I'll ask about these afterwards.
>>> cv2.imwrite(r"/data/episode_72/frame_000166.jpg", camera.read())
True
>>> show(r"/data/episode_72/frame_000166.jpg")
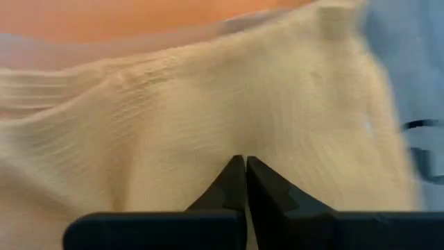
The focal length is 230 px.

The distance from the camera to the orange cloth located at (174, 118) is 4.6 in.
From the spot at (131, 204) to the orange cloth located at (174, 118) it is 1.9 in.
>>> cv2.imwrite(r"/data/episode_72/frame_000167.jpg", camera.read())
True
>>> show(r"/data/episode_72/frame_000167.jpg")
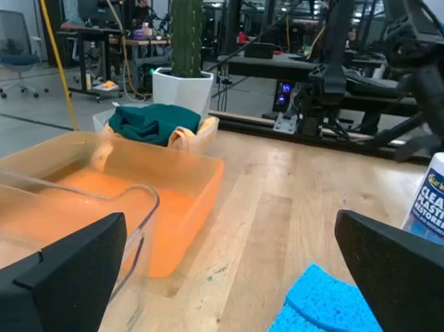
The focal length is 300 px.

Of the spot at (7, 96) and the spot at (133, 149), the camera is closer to the spot at (133, 149).
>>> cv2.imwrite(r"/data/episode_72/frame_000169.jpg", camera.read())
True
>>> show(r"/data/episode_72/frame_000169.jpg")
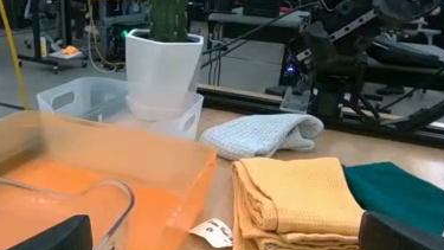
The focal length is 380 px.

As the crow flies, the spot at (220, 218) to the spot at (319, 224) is 4.6 in.
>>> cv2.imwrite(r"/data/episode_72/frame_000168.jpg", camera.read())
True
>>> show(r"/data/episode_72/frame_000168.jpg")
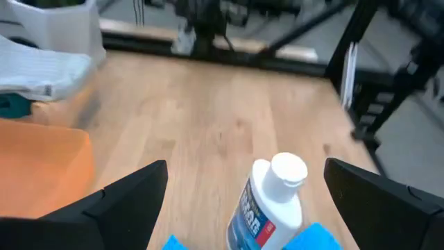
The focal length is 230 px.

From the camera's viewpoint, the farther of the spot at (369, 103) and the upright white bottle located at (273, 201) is the spot at (369, 103).
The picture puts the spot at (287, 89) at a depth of 22.6 in.
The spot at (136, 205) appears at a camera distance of 3.0 in.
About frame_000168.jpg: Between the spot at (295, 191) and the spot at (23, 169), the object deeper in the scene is the spot at (23, 169).
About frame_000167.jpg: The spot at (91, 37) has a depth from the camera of 131.2 in.
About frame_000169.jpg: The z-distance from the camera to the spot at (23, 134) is 17.8 in.
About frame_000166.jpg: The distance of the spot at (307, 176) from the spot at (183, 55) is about 3.6 in.
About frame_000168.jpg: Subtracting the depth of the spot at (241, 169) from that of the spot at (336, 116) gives 5.7 in.
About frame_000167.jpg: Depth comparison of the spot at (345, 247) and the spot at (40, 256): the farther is the spot at (345, 247).
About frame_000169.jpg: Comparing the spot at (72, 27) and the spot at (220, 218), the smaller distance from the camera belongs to the spot at (220, 218).
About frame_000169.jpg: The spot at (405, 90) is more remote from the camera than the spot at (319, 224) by 34.6 in.
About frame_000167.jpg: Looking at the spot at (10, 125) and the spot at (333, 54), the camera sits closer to the spot at (333, 54).
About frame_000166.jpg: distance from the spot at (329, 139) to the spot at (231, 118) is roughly 2.1 in
